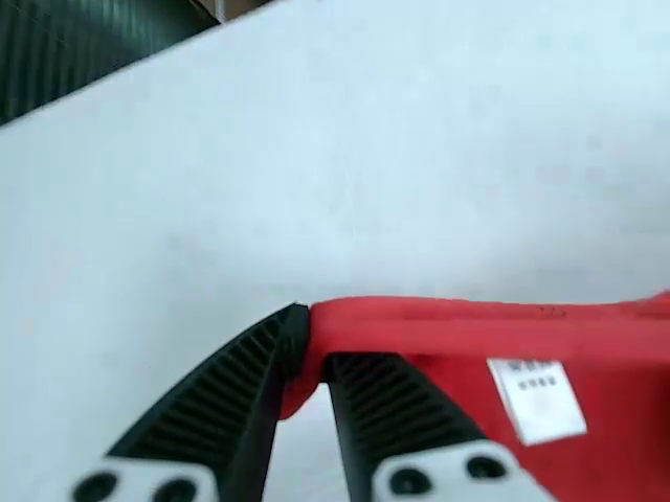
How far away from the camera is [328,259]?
0.245 meters

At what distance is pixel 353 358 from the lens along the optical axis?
0.114 metres

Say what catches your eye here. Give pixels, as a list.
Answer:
- red shirt [471,346]
- white label [537,398]

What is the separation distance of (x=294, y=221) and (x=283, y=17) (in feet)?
0.405

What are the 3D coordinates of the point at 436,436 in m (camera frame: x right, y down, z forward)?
(0.020, 0.034, 0.086)

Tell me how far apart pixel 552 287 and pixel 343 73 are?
0.502 feet

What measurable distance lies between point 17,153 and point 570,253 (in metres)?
0.341

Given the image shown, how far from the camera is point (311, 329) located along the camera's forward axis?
124 millimetres

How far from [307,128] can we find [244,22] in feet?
0.271

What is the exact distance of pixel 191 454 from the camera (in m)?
0.080

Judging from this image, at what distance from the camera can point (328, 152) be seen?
0.842 ft

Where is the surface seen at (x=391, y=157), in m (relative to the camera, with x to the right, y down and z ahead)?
(0.035, -0.046, 0.247)

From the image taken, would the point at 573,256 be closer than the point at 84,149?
Yes

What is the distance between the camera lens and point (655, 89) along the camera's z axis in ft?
0.723

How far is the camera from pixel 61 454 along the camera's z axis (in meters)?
0.270

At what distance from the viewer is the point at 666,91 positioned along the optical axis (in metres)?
0.219
